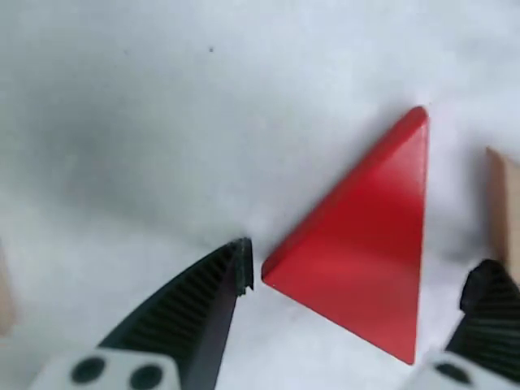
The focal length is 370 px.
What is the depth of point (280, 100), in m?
0.105
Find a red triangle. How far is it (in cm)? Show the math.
Location: (369, 244)
Endpoints: (296, 227), (422, 236)
Apparent size = √((422 − 296)² + (236 − 227)²) = 126 px
Actual size ≈ 3.9 cm
Distance from the camera = focal length × actual size / apparent size = 370 × 3.9 / 126 = 11.5 cm
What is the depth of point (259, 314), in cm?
15.2
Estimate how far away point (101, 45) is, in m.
0.100
